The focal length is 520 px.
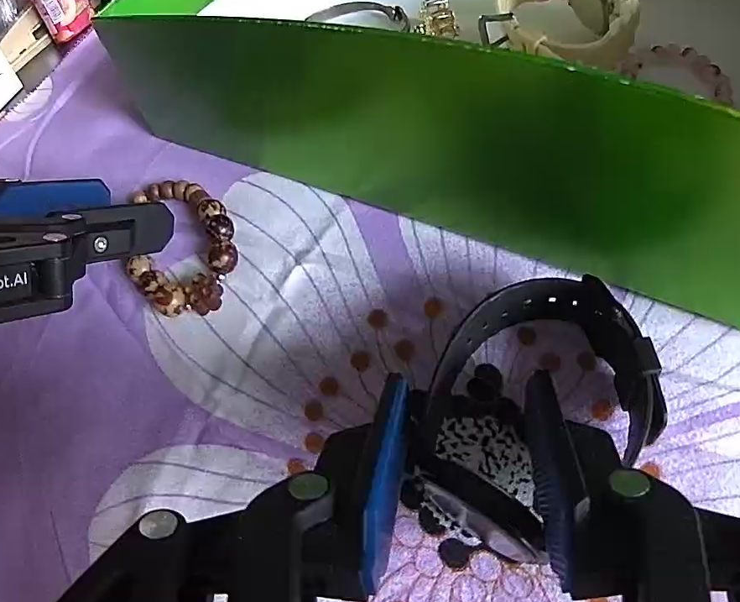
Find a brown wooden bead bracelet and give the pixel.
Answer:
(186, 256)

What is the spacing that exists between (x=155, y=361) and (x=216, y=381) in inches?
1.09

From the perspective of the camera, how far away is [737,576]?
5.7cm

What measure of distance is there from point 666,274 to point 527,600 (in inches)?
3.68

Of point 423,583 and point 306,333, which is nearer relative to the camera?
point 423,583

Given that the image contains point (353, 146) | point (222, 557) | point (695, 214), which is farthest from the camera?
point (353, 146)

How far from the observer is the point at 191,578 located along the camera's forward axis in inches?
2.80

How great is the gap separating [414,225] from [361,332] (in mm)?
41

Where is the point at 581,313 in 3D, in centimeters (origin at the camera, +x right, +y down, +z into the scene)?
(5.7, 0.4, 13.2)

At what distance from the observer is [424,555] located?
0.392 ft

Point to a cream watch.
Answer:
(572, 0)

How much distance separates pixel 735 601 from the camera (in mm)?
56

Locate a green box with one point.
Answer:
[480,147]

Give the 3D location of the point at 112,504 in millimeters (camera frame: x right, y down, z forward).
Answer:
(-87, 67, 146)

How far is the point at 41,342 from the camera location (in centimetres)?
18.8

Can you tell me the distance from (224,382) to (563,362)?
0.10 meters

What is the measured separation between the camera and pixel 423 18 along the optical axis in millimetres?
218

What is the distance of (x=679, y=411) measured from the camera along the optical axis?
0.12m

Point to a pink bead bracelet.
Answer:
[685,60]

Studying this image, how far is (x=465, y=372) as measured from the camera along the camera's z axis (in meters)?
0.14

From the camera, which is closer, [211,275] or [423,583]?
[423,583]

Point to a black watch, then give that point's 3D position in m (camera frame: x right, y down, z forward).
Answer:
[634, 356], at (0.062, 0.014, 0.111)
